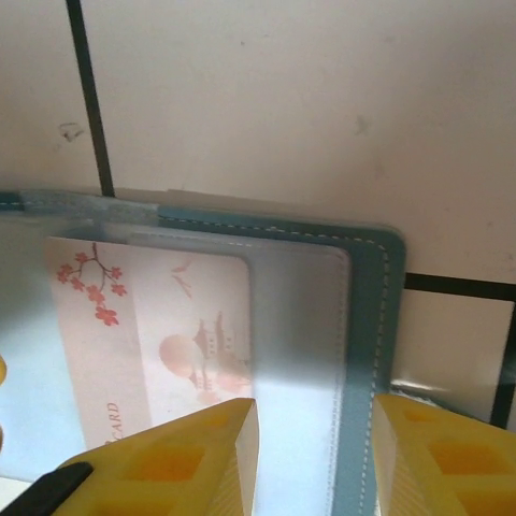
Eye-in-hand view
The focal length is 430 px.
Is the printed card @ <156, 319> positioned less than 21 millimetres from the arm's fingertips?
Nope
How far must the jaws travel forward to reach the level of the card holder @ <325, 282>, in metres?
Approximately 0.018 metres.
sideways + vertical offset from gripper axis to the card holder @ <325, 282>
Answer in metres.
Right by 0.003 metres, up by 0.024 metres.
